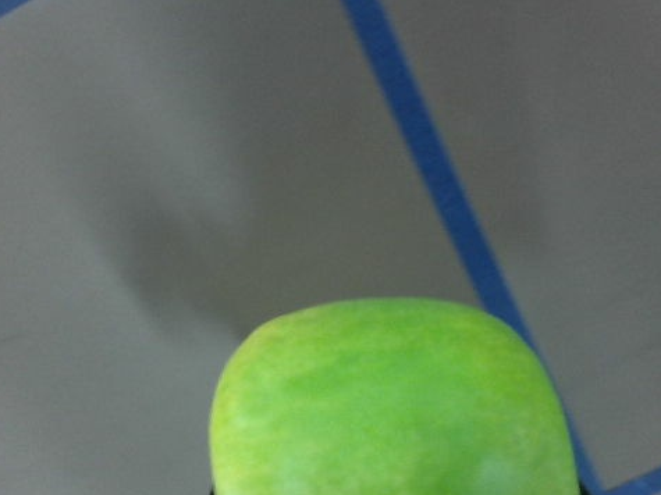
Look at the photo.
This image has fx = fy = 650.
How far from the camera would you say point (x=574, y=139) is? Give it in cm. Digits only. 19.5
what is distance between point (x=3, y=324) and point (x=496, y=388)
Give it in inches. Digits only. 6.0
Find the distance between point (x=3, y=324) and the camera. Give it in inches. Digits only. 7.9
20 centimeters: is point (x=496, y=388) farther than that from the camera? no
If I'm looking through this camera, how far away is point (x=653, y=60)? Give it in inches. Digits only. 7.5
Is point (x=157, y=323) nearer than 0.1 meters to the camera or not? no
